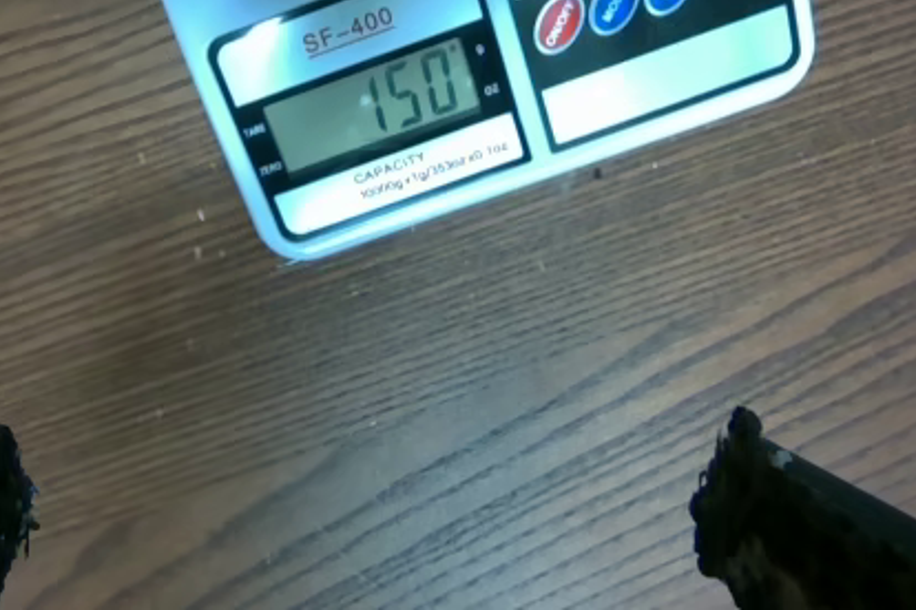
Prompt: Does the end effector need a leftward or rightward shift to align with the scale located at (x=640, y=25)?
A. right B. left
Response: A. right

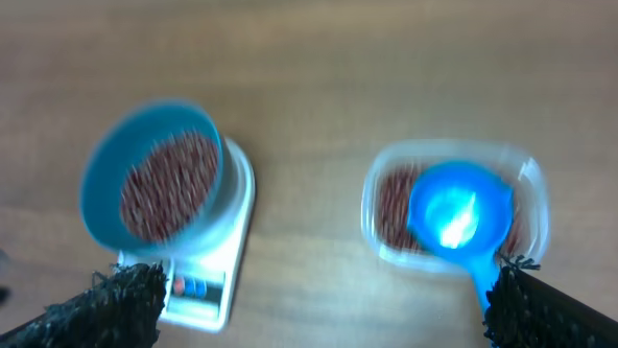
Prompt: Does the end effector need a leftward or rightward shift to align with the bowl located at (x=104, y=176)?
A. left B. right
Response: A. left

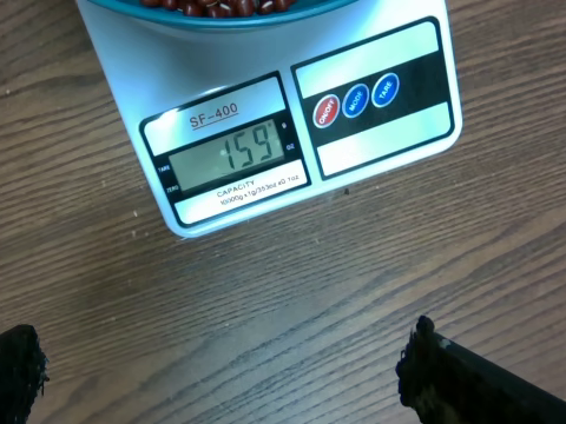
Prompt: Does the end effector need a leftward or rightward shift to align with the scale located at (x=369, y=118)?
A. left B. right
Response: B. right

